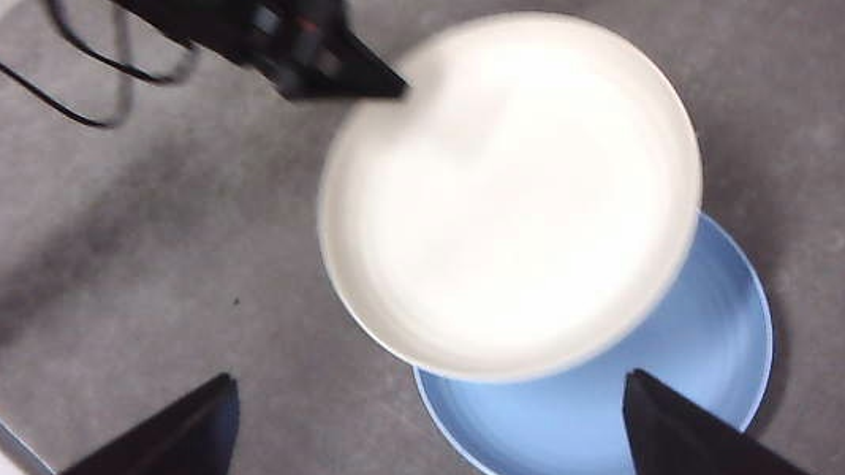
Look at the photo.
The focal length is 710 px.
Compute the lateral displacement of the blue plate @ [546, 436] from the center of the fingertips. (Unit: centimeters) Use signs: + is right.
6
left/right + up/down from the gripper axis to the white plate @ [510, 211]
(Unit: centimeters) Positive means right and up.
(4, -6)
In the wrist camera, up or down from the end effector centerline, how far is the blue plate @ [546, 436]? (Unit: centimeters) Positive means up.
-18
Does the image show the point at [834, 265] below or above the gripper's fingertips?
above
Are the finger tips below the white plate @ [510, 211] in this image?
yes
